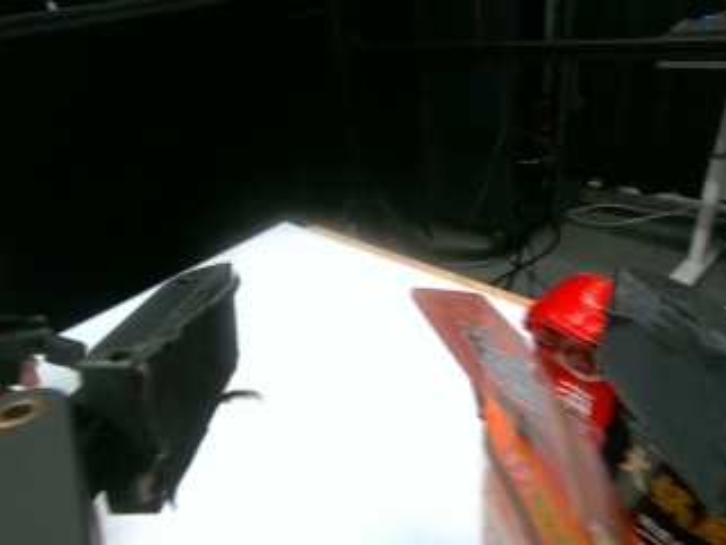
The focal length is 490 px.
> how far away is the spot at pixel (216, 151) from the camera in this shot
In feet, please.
~4.6 feet
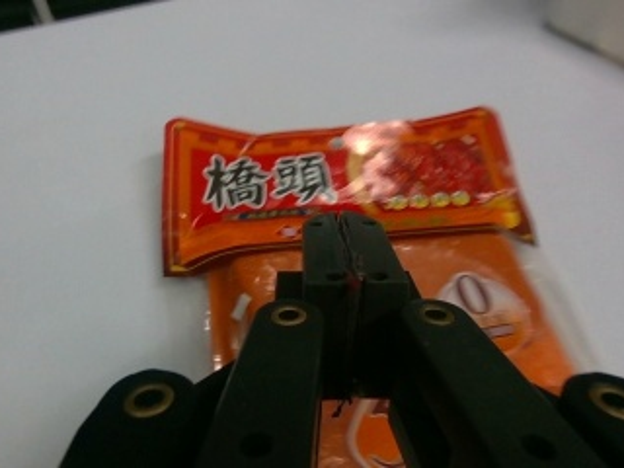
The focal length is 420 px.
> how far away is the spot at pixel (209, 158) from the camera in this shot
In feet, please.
~0.7 feet
